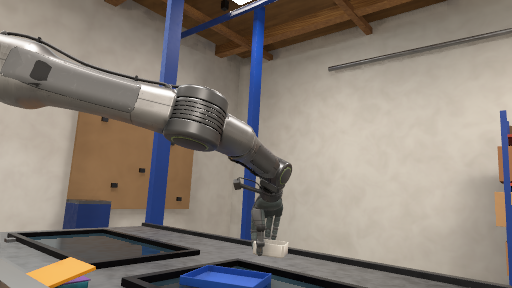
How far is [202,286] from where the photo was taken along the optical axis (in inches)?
45.62

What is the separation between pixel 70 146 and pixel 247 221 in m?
3.094

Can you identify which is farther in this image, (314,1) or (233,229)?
(233,229)

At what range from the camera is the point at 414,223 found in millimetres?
5463

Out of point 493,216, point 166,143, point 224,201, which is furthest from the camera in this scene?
point 224,201

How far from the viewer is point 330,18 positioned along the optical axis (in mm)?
6020

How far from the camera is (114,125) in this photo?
5.778 meters

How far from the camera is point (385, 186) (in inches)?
230.14

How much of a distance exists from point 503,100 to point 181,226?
6.089 m

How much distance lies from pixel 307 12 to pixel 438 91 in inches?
107.29

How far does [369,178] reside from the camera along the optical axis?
19.837 feet

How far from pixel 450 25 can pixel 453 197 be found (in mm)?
2859

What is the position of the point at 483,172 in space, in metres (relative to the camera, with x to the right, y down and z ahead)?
(3.413, 0.428, 4.972)

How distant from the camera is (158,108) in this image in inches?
22.82

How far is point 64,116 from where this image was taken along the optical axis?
17.289ft

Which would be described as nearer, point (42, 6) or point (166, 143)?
point (166, 143)

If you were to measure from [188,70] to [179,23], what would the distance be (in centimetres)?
275.1

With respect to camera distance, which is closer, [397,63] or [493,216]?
[493,216]

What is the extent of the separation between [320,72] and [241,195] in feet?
11.036

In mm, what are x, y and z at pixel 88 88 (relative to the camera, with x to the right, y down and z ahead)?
(-287, -95, 568)

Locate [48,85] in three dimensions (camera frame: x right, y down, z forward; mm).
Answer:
(-348, -98, 556)

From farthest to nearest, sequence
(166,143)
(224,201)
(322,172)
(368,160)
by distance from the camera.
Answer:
(224,201), (322,172), (368,160), (166,143)

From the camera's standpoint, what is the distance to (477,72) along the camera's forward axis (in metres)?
5.217
